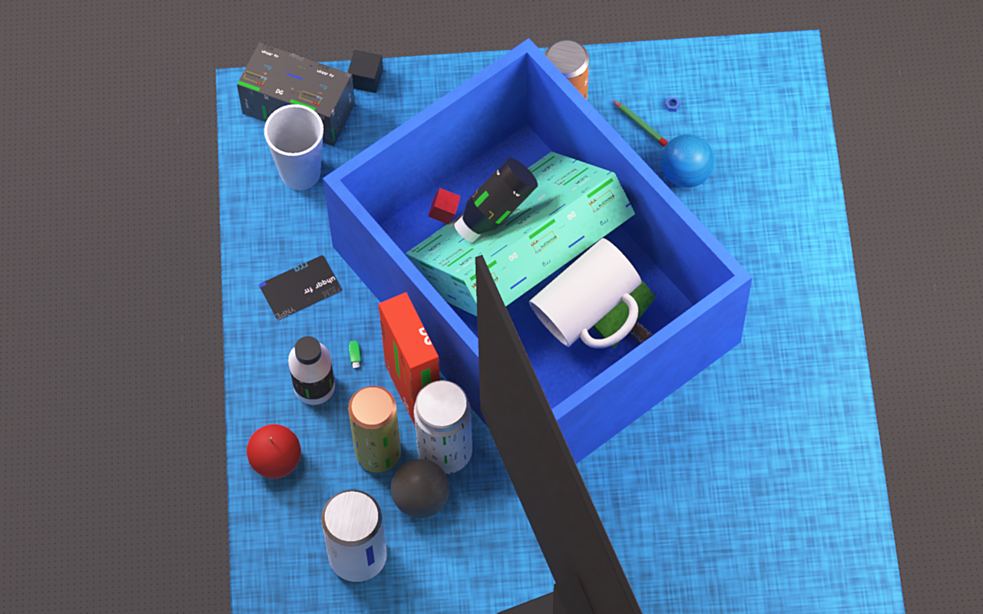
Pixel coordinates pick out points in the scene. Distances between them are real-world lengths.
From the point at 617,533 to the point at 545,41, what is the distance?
1.318m

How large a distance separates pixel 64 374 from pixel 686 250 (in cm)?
121.8

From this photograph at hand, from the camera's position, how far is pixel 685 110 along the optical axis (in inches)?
126.37

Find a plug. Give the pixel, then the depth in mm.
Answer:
(355,354), 3063 mm

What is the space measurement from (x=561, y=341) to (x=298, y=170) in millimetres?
387

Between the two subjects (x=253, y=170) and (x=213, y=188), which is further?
(x=213, y=188)

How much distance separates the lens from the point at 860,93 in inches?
159.50

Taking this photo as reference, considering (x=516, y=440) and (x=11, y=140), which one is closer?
(x=516, y=440)

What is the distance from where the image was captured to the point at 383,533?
2889 mm

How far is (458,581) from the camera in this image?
9.659 feet

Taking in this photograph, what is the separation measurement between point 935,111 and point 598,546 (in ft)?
5.759

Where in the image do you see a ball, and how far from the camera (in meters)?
(687,160), 3.110 meters

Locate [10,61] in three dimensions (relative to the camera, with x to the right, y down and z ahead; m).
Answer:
(-0.753, -0.385, 4.094)

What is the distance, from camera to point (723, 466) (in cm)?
300.2

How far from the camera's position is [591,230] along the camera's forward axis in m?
3.001

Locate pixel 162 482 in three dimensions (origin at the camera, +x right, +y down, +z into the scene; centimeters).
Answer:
(-47.5, 25.4, 377.8)

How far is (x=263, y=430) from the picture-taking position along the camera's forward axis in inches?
116.99

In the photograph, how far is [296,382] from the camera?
118.18 inches

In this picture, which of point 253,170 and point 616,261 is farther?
point 253,170
